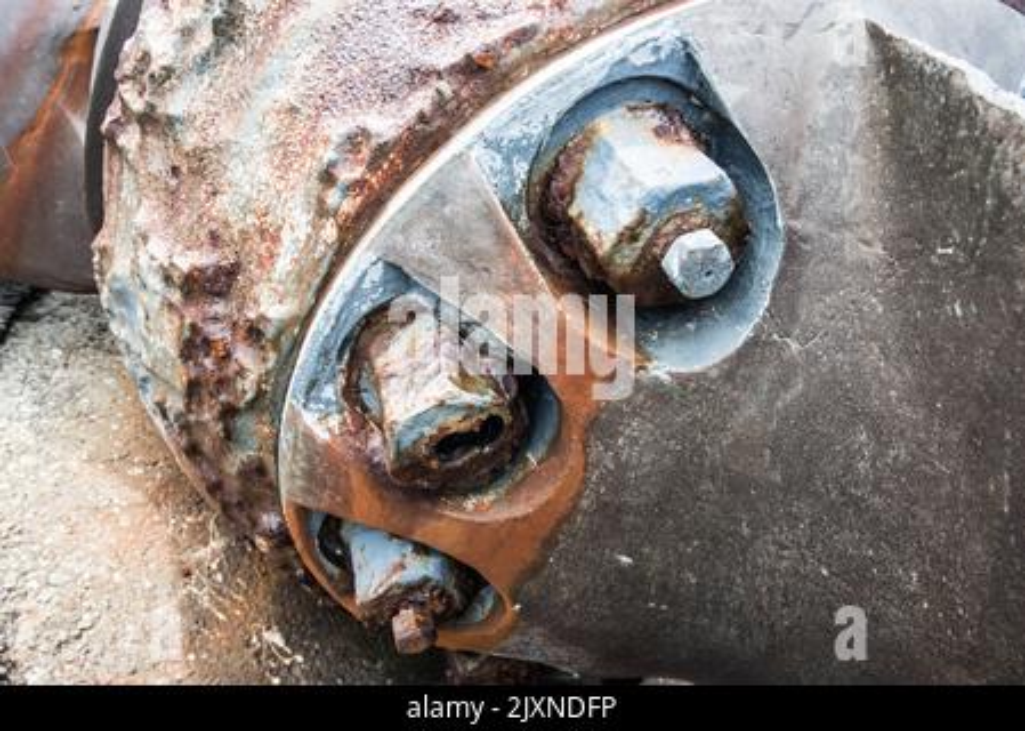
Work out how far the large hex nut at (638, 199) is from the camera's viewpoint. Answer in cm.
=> 91.3cm
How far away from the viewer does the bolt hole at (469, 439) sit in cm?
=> 94.9cm
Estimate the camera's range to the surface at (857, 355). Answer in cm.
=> 96.2cm
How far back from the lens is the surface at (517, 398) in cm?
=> 95.4cm
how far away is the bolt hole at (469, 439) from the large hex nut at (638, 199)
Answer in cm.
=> 13.5cm
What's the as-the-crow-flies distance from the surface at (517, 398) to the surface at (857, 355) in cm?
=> 15.8cm
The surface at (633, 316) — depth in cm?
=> 95.1cm
